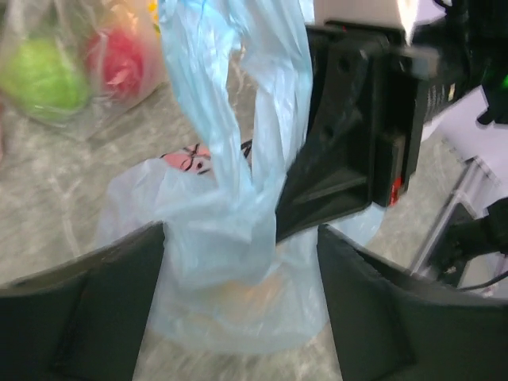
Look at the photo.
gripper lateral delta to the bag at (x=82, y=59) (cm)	left: 15.8
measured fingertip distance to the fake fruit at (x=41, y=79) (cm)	25.4
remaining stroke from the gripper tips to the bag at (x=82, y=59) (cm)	19.7
